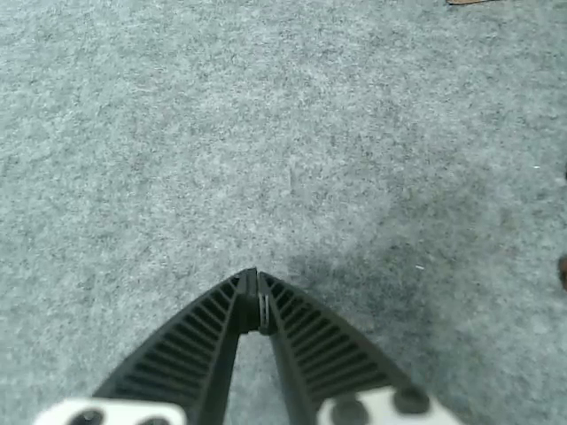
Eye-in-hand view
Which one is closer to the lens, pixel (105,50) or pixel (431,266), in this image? pixel (431,266)
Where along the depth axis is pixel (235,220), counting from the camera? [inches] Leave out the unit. 7.5
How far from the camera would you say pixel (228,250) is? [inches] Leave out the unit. 7.3
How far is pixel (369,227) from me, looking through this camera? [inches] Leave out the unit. 7.3
